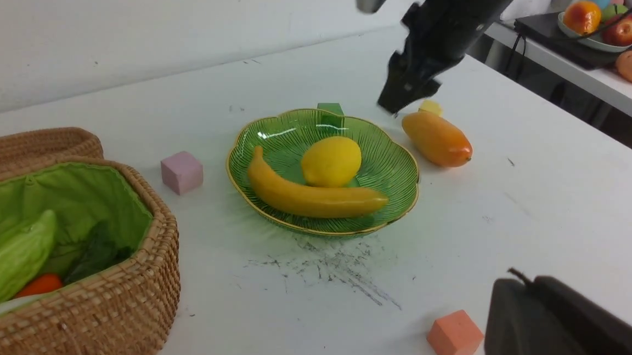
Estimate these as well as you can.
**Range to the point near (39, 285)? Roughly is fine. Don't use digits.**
forty-three centimetres

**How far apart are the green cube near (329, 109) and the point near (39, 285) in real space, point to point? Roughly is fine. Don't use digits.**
forty-five centimetres

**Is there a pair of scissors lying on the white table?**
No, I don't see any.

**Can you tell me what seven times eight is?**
Seven times eight is fifty-six.

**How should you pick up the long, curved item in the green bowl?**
I should grip it gently across its middle and lift it straight up so that I don't bump the bowl's rim.

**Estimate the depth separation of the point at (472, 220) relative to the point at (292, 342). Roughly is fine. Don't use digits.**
seventeen centimetres

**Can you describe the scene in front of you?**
I'm looking at a white table with a green bowl holding a long yellow-orange item and a rounder yellow one. A woven basket with green produce is on the left, and a few coloured cubes and an orange item are spread around the table. Dark gripper parts show at the edges of my view, and more fruit is in the background at the upper right.

